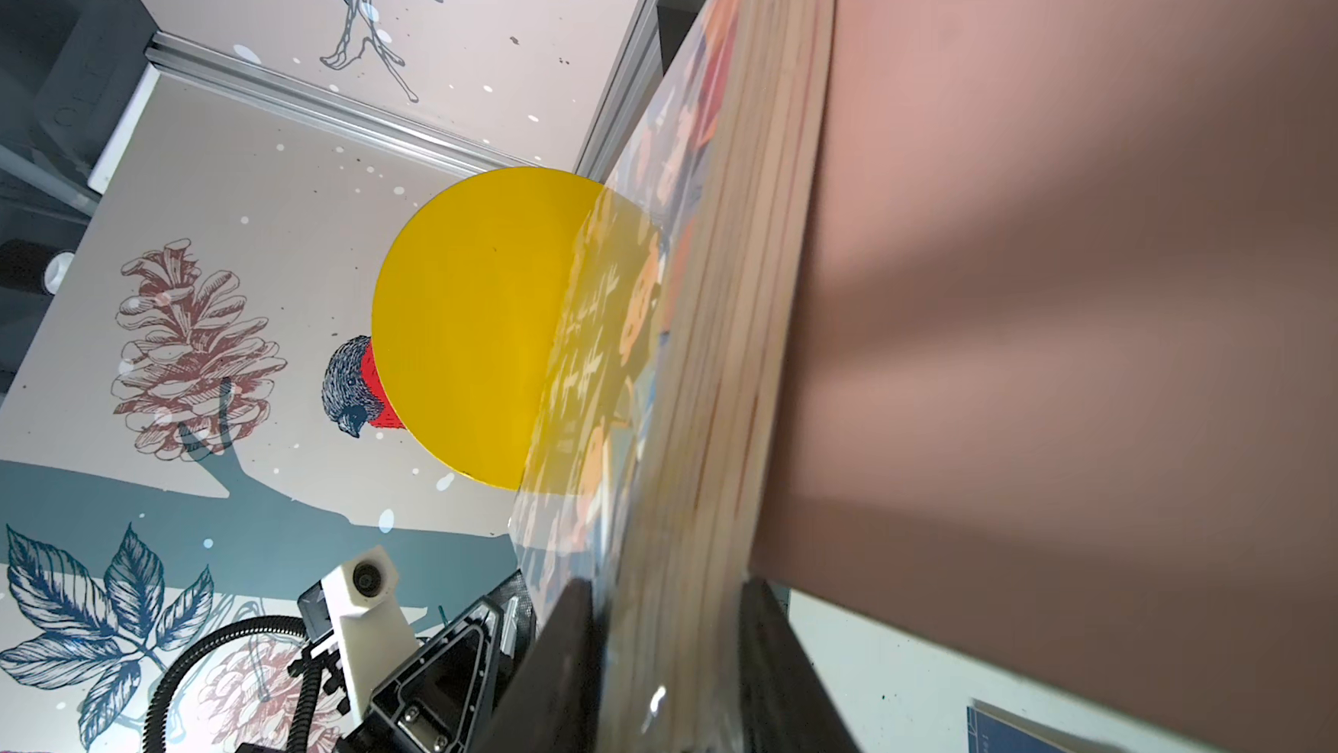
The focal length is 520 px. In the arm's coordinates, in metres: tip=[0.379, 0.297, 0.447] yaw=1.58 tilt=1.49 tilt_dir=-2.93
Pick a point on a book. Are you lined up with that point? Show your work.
Book: at (636, 509)
Spot straight below the gripper: (661, 602)
Error right in the picture: about 0.014 m, after correcting for the viewing angle (in raw pixels, the point is left of the landing spot)
Error up in the picture: about 0.008 m
Picture right, in the arm's axes = (cos(yaw), sin(yaw)) = (cos(1.58), sin(1.58)) = (-0.009, 1.000)
Picture up, in the arm's axes = (-sin(yaw), cos(yaw)) = (-1.000, -0.009)
Move = error right * picture right + error up * picture up = 0.014 * (-0.009, 1.000) + 0.008 * (-1.000, -0.009) = (-0.008, 0.014) m
Target = tip + move = (0.379, 0.297) + (-0.008, 0.014) = (0.371, 0.311) m
Distance to move = sqrt((-0.008)^2 + 0.014^2) = 0.016 m
Lined up (within 0.02 m)? 0.016 < 0.02, so yes
